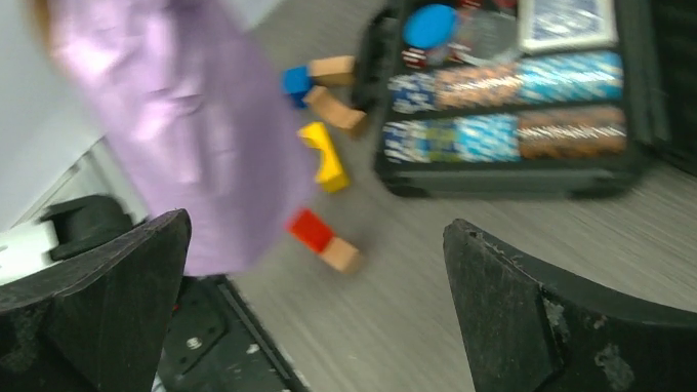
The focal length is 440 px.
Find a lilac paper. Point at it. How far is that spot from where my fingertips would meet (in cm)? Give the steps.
Where the fingertips would meet: pixel (313, 227), depth: about 14.9 cm
Lilac paper: pixel (176, 77), depth: about 20.1 cm
Ahead = object depth - fingertip depth = 20.1 - 14.9 = 5.2 cm
Right of the fingertips: about -6.3 cm
Down from the fingertips: about -6.2 cm
Distance = sqrt(ahead^2 + right^2 + down^2) = sqrt(5.2^2 + (-6.3)^2 + (-6.2)^2) = 10.3 cm
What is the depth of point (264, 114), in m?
0.249
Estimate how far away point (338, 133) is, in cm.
49.8
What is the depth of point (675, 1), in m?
0.348
